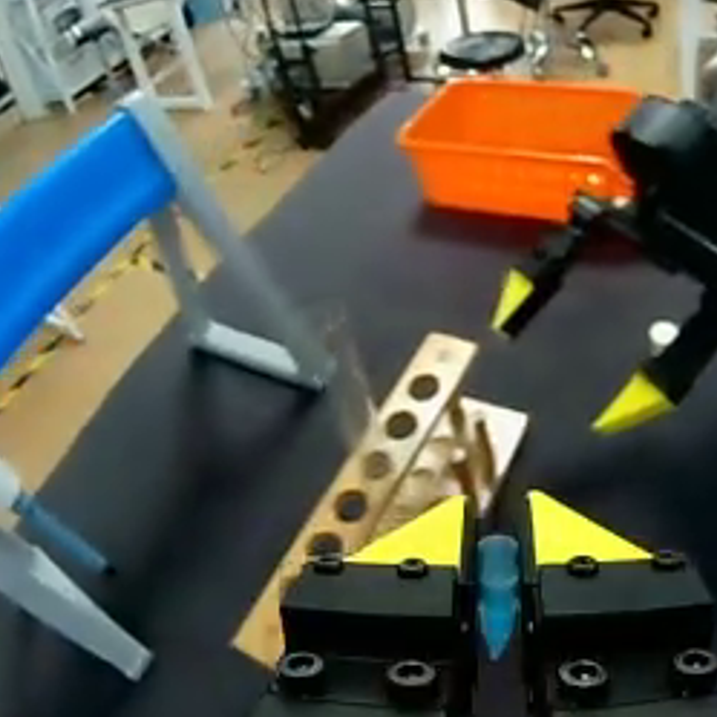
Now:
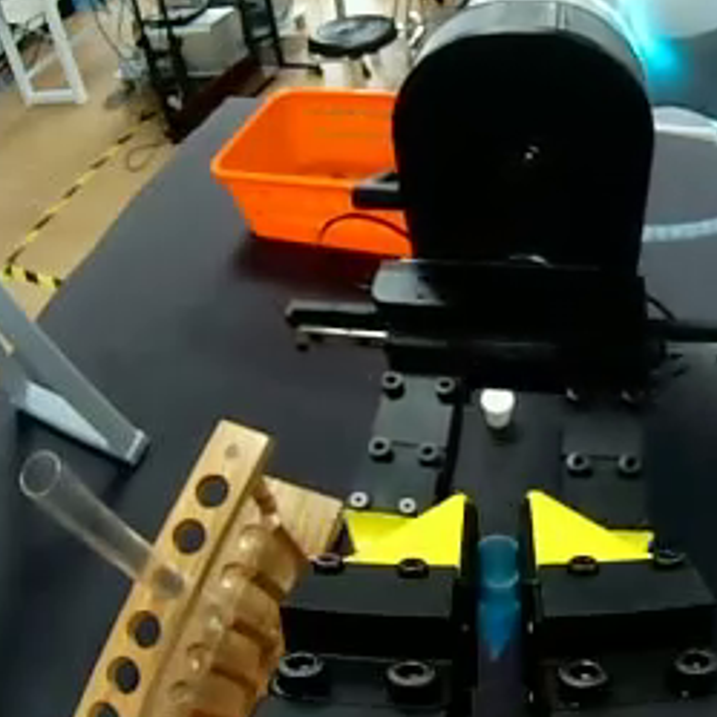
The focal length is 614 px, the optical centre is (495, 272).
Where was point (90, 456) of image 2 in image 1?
[271, 384]
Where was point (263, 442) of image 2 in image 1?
[471, 351]
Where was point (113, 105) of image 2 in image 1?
[240, 112]
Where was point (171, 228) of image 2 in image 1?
[347, 197]
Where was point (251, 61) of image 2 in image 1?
[377, 75]
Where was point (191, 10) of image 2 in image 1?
[318, 23]
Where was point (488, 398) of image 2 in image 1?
[655, 330]
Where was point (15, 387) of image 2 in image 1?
[197, 322]
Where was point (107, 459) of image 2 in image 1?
[290, 386]
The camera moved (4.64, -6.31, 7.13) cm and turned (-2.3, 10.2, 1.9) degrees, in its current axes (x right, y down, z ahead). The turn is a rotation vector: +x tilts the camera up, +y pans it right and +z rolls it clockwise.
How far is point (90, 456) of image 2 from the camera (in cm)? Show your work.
Same point in image 1: (271, 384)
Lens distortion: too large to triangulate
Depth by eye: about 39.8 cm
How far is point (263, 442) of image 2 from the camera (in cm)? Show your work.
Same point in image 1: (471, 351)
Lens distortion: too large to triangulate
Depth by eye: about 32.4 cm
